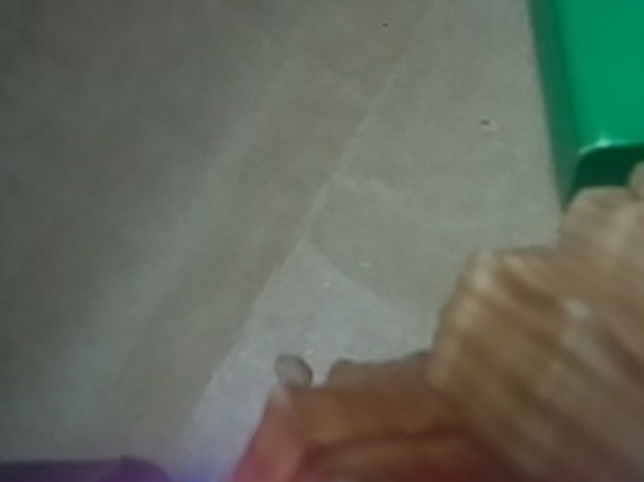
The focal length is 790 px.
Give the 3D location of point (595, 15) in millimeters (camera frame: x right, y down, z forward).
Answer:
(23, -19, 64)

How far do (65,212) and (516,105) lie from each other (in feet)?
0.14

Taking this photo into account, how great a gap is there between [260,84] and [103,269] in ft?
0.08

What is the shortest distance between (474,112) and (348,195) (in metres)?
0.01

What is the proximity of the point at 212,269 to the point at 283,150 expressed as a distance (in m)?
0.01

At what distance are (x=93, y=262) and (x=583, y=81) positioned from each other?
0.05 meters

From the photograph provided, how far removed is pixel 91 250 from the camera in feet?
0.24

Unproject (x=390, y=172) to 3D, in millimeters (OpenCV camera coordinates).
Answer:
(6, -7, 75)

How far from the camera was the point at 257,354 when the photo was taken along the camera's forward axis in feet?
0.23

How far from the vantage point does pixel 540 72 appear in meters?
0.07

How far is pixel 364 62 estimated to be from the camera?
0.08 metres

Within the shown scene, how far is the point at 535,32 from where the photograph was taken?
0.08 m

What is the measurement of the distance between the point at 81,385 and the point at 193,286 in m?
0.01

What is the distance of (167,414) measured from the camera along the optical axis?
0.07 meters

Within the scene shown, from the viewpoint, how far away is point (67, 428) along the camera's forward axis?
0.07m

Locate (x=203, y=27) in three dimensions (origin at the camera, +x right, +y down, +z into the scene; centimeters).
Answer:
(-1.2, -2.1, 7.9)

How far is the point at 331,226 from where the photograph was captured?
2.92 inches

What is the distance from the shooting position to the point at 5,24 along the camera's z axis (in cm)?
7.1
